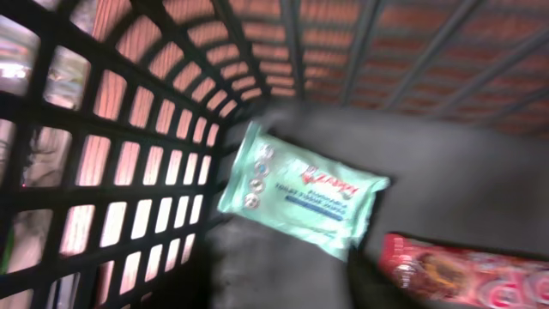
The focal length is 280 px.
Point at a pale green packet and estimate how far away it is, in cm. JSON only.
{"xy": [292, 190], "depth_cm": 23.8}
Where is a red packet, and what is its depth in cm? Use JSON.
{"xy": [461, 275], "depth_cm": 21.8}
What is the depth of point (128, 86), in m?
0.15
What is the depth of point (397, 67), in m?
0.16
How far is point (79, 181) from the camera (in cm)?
13.3
